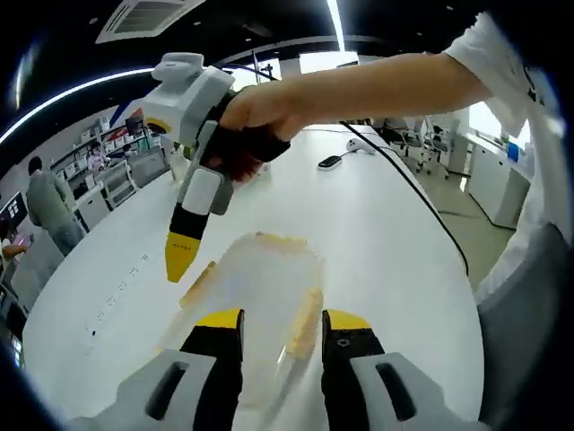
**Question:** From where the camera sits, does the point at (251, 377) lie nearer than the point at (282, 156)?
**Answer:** yes

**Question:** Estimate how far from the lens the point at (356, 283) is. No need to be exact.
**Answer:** approximately 0.23m

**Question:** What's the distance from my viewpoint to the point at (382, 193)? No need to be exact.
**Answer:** approximately 0.41m

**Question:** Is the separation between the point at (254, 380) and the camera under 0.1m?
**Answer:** no

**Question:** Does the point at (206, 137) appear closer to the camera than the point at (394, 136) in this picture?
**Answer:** yes

